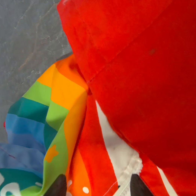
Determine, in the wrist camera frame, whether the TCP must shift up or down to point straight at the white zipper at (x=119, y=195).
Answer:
down
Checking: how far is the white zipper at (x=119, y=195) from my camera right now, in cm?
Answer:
11.7
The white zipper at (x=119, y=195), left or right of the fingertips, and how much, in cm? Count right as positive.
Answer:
2.1
